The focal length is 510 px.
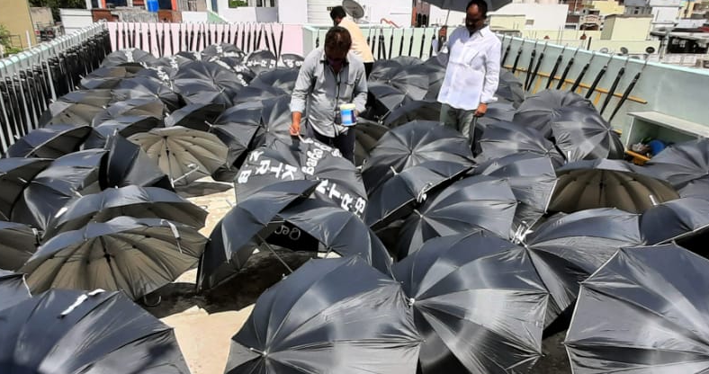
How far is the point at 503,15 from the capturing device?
34.4 meters

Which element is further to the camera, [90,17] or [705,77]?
[90,17]

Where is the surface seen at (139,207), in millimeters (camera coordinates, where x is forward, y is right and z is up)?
(4504, -1884, -186)

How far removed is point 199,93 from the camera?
969 centimetres

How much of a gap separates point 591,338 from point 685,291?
0.62 meters

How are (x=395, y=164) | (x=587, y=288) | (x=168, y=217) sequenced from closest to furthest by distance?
(x=587, y=288) < (x=168, y=217) < (x=395, y=164)

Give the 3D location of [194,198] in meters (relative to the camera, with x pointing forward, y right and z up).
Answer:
(7.61, -2.36, -0.18)

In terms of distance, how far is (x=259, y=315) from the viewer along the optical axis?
3.09 metres

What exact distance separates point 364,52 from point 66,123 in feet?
18.6

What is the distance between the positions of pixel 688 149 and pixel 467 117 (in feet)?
8.68

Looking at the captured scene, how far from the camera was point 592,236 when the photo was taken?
4.02 meters

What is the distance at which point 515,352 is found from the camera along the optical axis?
10.2 ft

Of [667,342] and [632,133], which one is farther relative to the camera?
[632,133]

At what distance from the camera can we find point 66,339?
2.73 m

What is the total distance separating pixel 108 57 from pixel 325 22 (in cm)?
940

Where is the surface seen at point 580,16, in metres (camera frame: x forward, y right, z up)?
(56.95, 24.81, 18.51)

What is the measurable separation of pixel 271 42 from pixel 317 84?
49.0 ft

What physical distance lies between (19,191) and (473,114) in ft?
17.9

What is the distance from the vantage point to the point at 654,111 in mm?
8314

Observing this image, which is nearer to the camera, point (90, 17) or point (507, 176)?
point (507, 176)

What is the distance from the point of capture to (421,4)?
38.7m

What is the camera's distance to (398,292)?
309cm

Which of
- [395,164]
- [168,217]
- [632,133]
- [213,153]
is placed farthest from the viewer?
[632,133]
